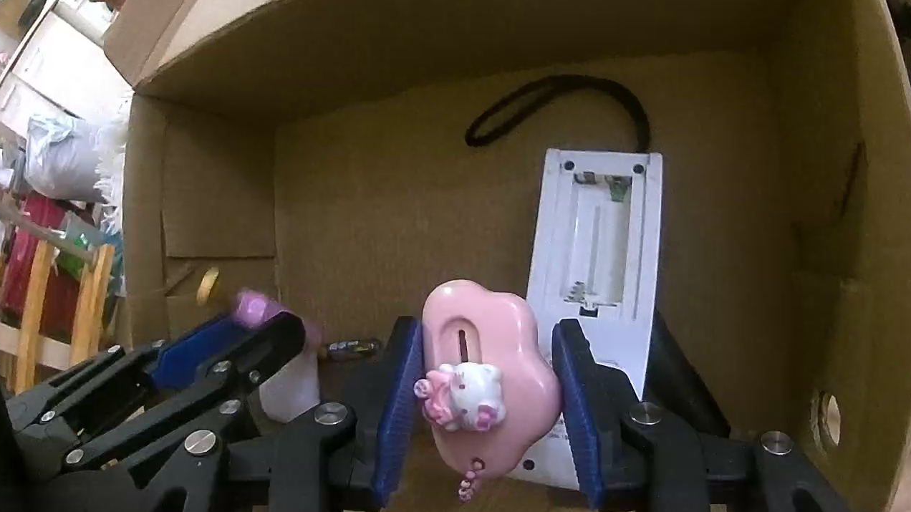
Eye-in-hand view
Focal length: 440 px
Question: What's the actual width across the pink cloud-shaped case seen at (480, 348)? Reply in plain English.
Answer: The true width of the pink cloud-shaped case seen at (480, 348) is 3.2 cm.

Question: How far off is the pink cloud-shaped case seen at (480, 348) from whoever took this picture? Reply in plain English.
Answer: The pink cloud-shaped case seen at (480, 348) has a depth from the camera of 11.0 cm.

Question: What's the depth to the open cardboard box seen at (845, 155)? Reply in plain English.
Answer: Seen from the camera, the open cardboard box seen at (845, 155) lies at a depth of 9.8 cm.

